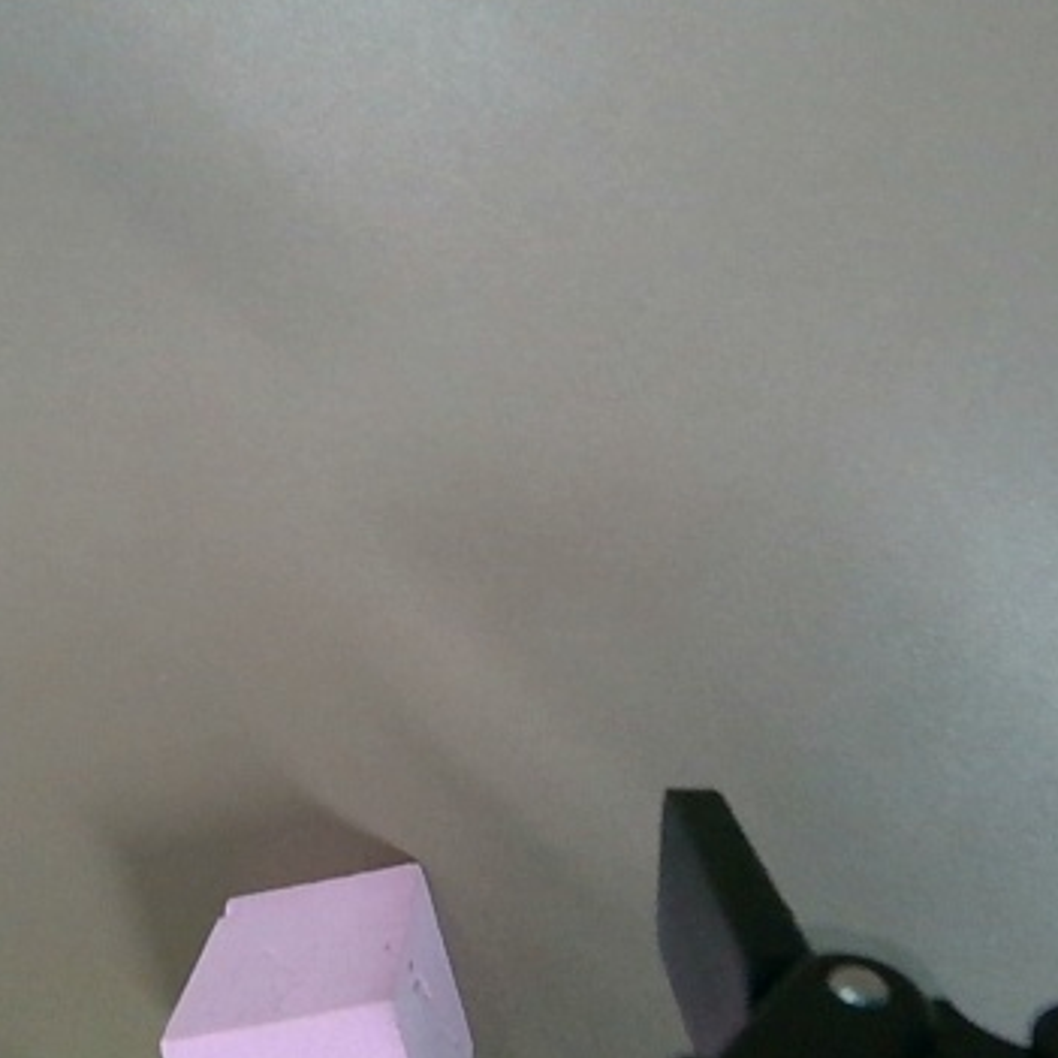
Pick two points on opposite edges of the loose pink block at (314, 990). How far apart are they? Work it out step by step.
Actual size ~ 7.6 cm
Opposite edges: (185, 990), (456, 990)
Apparent size = 456 - 185 = 271 px
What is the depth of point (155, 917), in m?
0.35
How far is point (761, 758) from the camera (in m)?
0.32
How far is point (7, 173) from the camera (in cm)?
32.9
